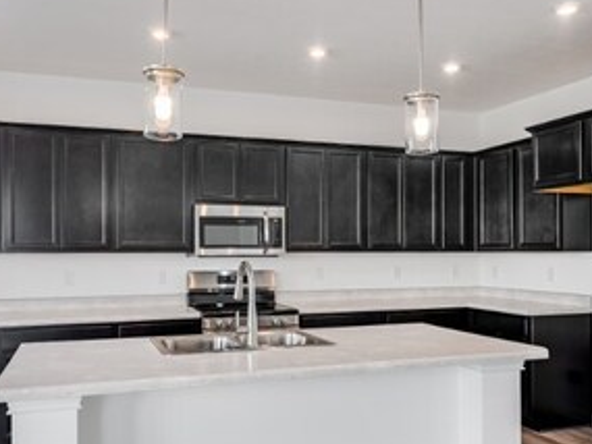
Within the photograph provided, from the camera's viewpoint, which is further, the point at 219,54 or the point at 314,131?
the point at 314,131

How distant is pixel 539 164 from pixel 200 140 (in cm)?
266

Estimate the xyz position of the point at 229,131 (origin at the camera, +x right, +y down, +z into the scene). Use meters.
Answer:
(-0.60, -0.80, 5.30)

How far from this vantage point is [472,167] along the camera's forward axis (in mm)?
5798

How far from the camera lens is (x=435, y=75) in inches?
193

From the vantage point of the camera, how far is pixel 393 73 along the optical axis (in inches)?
191

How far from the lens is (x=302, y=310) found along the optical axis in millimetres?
5018

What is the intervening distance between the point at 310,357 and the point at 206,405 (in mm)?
481

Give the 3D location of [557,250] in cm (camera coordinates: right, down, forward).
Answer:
(215, 24, 499)

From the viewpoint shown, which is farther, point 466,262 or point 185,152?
point 466,262

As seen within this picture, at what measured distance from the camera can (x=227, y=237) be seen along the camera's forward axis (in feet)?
16.1

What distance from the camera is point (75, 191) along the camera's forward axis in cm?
452

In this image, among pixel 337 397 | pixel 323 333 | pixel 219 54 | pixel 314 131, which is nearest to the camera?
pixel 337 397

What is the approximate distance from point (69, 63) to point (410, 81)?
273 centimetres

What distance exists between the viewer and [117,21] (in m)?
3.68

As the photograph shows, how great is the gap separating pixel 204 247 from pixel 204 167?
26.2 inches

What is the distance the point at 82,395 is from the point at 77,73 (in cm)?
341

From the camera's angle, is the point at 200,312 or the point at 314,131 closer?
the point at 200,312

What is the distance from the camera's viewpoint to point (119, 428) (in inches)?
91.4

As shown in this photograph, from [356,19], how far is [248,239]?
6.65 feet

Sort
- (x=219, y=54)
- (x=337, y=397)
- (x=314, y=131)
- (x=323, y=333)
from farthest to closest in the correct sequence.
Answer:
1. (x=314, y=131)
2. (x=219, y=54)
3. (x=323, y=333)
4. (x=337, y=397)

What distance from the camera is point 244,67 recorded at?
4.63 m

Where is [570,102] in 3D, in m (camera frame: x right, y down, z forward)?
(2.32, -1.01, 5.21)
